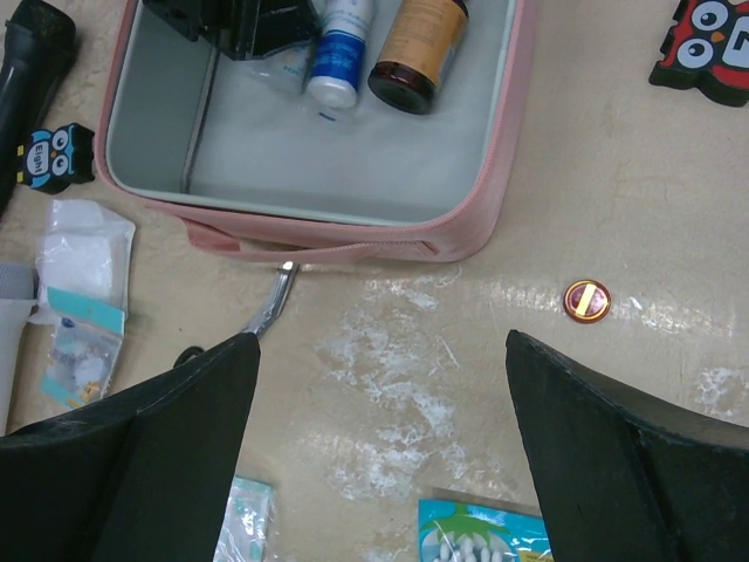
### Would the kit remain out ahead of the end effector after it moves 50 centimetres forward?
no

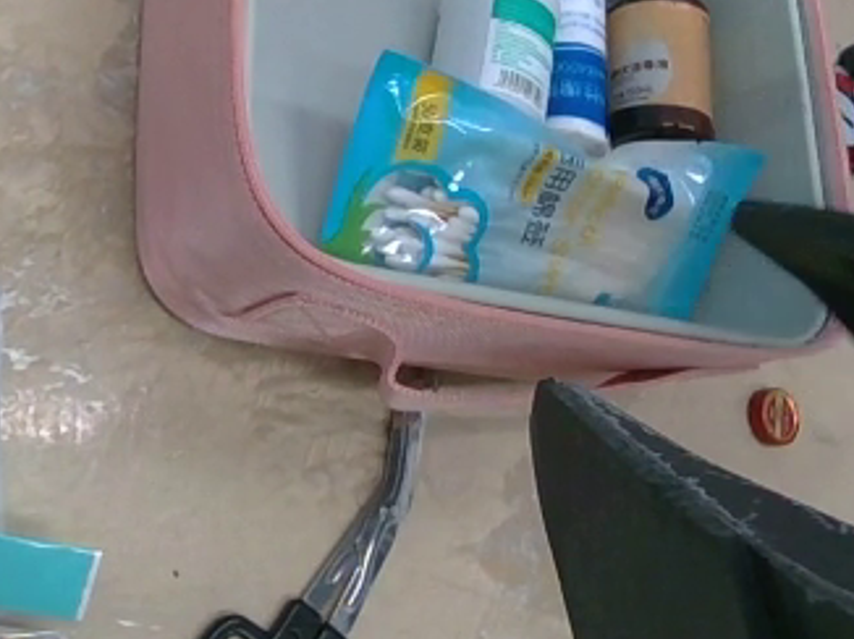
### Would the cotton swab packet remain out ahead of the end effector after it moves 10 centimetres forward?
yes

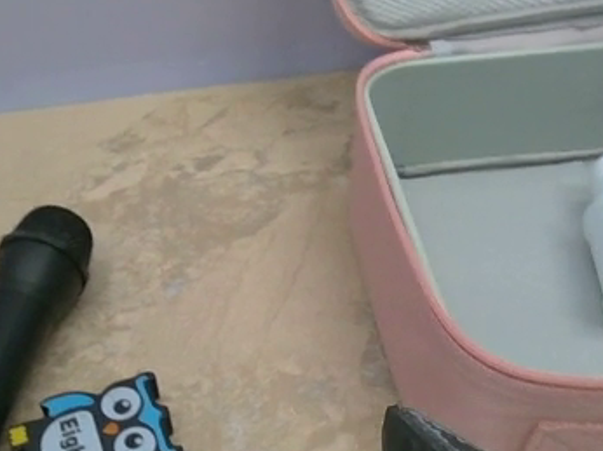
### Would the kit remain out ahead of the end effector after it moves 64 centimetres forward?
no

